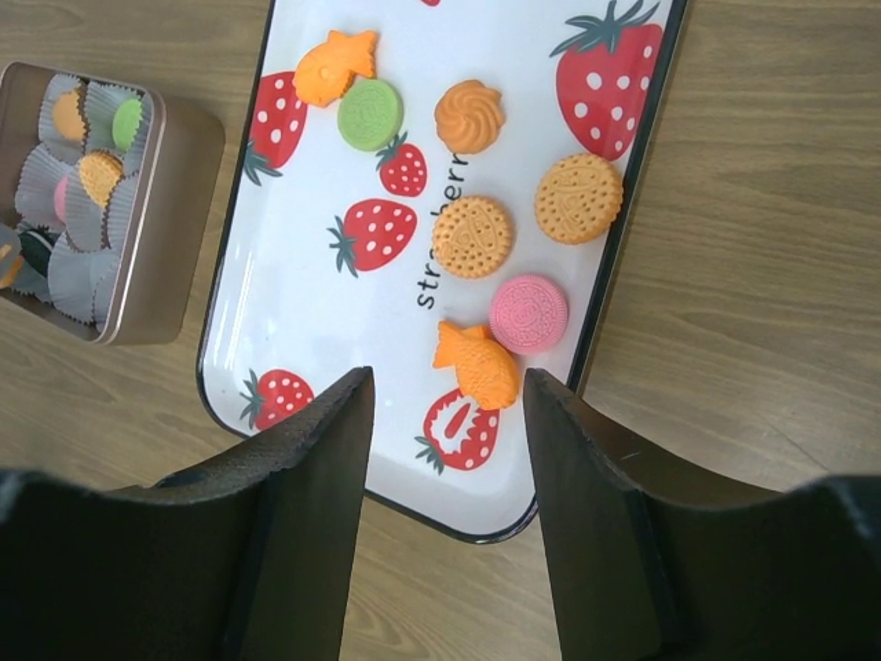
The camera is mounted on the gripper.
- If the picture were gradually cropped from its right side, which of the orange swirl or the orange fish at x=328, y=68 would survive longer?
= the orange fish
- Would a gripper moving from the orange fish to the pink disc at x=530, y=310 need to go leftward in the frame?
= no
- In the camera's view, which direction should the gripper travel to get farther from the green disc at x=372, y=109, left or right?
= right
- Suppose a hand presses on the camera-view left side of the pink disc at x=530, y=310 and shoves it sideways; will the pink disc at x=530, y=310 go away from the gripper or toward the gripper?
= away from the gripper
